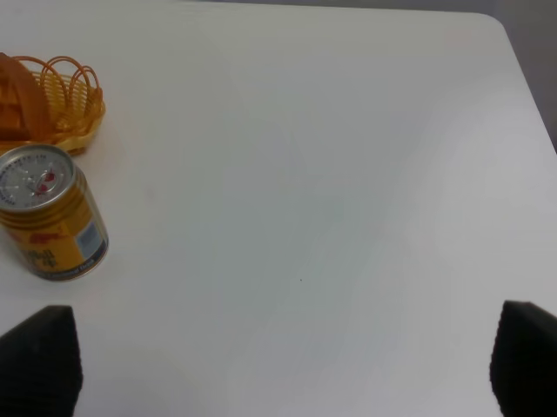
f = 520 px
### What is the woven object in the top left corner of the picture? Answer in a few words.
A wicker basket

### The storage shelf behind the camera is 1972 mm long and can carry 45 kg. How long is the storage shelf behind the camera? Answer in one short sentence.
The storage shelf is 1972 mm long.

### For the point at (x=399, y=255) and the point at (x=513, y=57), whose distance to the camera is larger?
point at (x=513, y=57)

### Check if the basket seen at (x=73, y=109) is closer to camera than the point at (x=285, y=348).
no

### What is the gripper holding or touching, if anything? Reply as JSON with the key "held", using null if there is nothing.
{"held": null}

### How far do you reckon the spot seen at (x=20, y=93) is from the point at (x=399, y=255)? Measure in meters. Just the number.
0.345

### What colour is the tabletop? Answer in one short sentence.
The tabletop is white.

